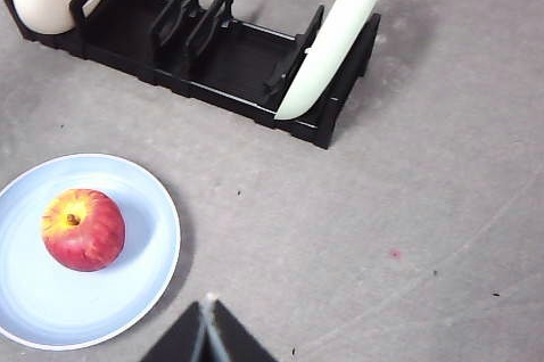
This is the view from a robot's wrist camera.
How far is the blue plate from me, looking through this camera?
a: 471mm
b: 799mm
a: 471mm

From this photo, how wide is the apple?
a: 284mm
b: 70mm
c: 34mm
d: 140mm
b: 70mm

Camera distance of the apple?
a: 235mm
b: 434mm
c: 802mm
b: 434mm

